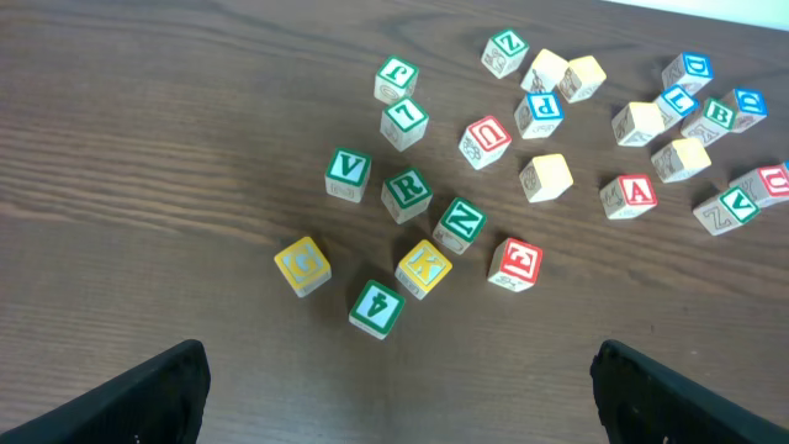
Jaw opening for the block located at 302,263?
roughly 3.0cm
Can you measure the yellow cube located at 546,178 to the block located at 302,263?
roughly 21.1cm
